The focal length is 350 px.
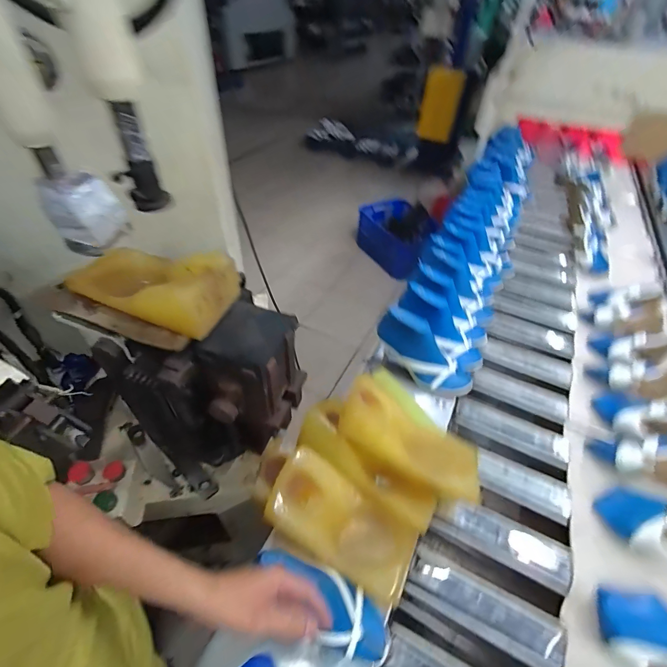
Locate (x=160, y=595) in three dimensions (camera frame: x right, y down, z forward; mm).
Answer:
(-187, 284, 375)

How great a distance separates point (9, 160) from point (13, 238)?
186 mm

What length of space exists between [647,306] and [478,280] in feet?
1.602

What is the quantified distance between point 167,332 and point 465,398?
0.720m

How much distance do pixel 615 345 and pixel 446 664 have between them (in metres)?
0.907

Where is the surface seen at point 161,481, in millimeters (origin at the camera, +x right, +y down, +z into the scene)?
(-389, 336, 784)

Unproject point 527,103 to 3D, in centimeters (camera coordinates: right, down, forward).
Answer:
(112.6, -133.7, 201.6)

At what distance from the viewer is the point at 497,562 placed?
660 millimetres

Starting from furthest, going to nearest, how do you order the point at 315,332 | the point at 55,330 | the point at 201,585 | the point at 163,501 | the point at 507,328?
the point at 315,332 → the point at 507,328 → the point at 55,330 → the point at 163,501 → the point at 201,585

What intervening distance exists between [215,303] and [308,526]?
41.5 cm

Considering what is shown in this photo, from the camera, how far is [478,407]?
0.889 m

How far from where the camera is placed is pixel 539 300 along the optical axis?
1.210 metres

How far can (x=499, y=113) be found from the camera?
2.040 m

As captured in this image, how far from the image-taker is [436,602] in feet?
2.041

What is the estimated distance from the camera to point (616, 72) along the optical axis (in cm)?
177.2

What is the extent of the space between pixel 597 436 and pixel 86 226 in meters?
1.117

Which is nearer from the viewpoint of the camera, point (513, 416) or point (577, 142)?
point (513, 416)

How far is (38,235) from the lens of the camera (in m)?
0.805

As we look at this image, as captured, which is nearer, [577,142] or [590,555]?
[590,555]

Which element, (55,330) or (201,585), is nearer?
(201,585)

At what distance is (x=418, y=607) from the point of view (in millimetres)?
805

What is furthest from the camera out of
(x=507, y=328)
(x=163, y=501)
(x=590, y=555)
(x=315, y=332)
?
(x=315, y=332)

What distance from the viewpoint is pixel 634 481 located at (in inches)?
28.77
